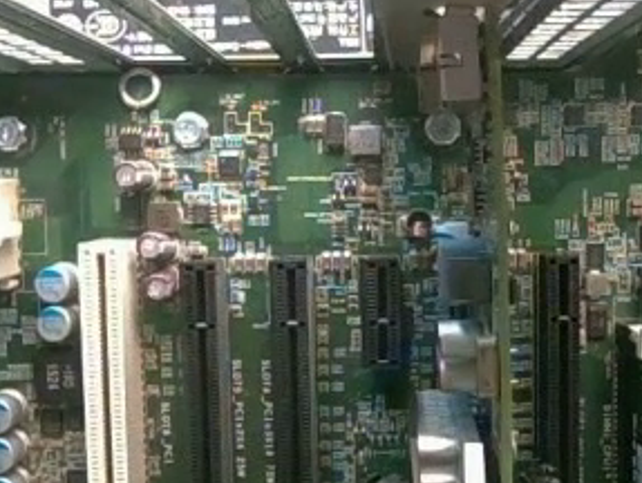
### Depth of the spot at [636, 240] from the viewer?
8.0 inches

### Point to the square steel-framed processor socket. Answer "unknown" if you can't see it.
unknown

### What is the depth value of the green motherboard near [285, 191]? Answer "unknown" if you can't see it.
8.2 inches

